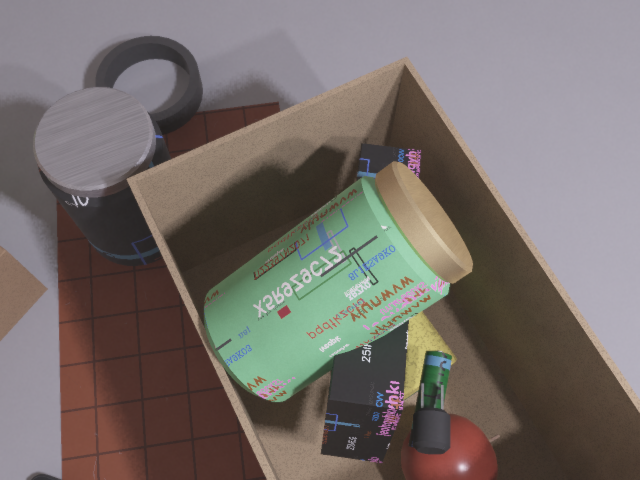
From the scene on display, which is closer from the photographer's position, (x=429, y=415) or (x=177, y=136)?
(x=429, y=415)

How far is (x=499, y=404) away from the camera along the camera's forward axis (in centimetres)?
56.4

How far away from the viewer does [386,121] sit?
0.544 m

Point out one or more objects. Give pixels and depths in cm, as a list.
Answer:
- charger (431, 428): 45.4 cm

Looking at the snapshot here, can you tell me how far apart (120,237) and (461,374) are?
0.284 metres

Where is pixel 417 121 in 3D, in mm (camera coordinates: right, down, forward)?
(68, -83, 507)

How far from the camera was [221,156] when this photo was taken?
1.550 feet

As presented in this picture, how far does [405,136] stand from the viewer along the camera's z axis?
21.31 inches

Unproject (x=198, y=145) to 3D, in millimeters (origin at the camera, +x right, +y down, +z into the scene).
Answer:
(-109, -85, 652)

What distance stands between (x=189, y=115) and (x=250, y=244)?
13.7 cm

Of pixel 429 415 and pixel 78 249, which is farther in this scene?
pixel 78 249

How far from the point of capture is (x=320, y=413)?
22.06 inches

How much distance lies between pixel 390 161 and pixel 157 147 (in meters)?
0.164

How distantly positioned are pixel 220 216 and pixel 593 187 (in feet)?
1.081

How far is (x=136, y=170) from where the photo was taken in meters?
0.486

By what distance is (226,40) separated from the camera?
2.285ft

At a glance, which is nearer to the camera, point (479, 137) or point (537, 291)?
point (537, 291)

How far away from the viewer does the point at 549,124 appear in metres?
0.663
